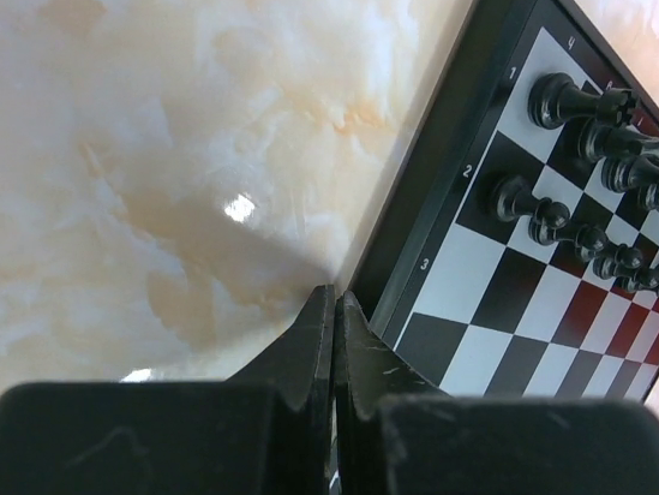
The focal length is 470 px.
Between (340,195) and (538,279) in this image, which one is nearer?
(340,195)

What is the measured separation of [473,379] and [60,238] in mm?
155

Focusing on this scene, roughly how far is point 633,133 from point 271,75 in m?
0.13

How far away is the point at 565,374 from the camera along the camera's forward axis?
0.762 feet

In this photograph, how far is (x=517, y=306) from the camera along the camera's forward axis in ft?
0.62

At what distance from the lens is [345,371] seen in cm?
8.4

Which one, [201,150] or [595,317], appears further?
[595,317]

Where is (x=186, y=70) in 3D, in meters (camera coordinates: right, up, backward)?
(-0.033, 0.040, -0.106)

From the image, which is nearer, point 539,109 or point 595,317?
point 539,109

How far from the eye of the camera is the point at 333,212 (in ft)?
0.47

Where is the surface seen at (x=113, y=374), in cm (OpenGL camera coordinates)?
(-5.7, -3.3, -12.3)

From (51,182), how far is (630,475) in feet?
0.36

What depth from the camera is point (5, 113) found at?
91 mm

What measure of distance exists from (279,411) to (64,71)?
89 mm

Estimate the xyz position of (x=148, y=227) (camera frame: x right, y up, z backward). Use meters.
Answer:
(-0.044, 0.005, -0.114)

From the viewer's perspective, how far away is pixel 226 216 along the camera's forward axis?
0.12 meters

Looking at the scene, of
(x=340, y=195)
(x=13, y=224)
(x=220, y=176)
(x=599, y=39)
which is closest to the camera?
(x=13, y=224)

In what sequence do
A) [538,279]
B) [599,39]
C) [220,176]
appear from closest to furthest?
[220,176]
[599,39]
[538,279]

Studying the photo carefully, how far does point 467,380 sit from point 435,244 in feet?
0.22

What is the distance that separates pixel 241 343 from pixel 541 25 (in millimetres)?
137

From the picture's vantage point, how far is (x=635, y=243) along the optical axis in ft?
0.74

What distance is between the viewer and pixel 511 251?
17.5 cm

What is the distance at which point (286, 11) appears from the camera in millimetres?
114
